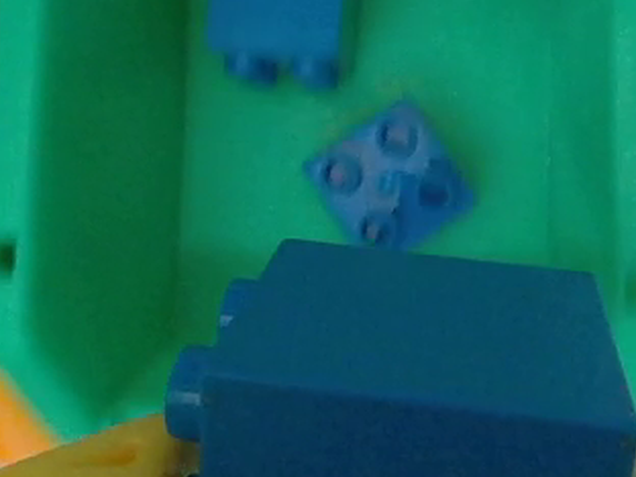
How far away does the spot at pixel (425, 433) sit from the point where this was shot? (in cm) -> 7.0 cm
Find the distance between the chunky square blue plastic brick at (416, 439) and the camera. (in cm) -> 7.1 cm
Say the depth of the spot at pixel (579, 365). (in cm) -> 7.5 cm
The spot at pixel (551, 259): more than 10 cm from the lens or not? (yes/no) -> yes
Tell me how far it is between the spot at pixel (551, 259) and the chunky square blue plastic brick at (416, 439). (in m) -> 0.139 m
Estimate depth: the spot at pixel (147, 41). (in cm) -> 19.1 cm
